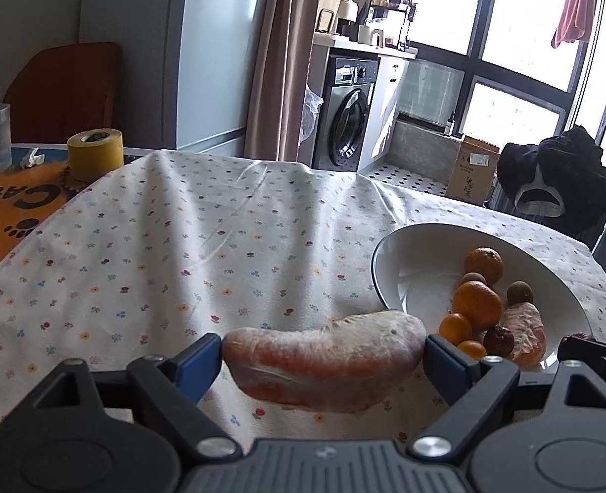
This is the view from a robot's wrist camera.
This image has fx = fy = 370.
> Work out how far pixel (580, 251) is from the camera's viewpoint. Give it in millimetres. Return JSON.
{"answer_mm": 449}
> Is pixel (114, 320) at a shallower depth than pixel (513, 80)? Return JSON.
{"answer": true}
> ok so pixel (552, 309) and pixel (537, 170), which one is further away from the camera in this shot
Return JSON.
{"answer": "pixel (537, 170)"}
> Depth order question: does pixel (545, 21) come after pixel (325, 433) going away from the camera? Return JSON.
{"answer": true}
